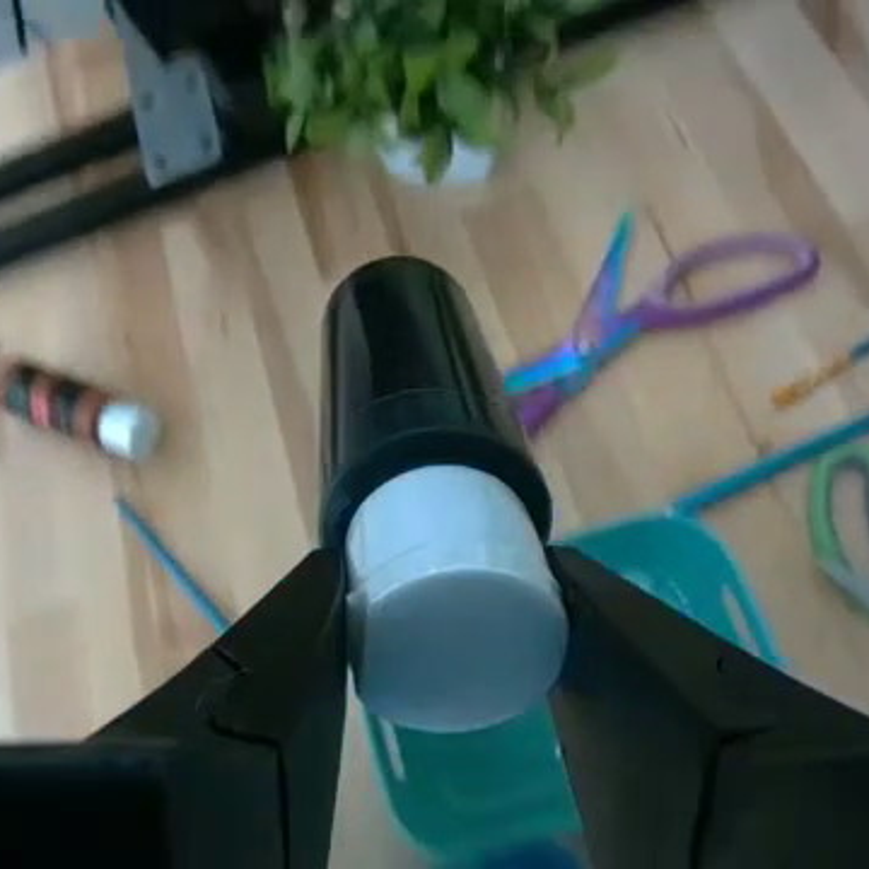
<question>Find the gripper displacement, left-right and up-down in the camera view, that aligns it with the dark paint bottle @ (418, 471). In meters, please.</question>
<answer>0.004m left; 0.016m up</answer>
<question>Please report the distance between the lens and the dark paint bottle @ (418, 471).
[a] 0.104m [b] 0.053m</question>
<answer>a</answer>
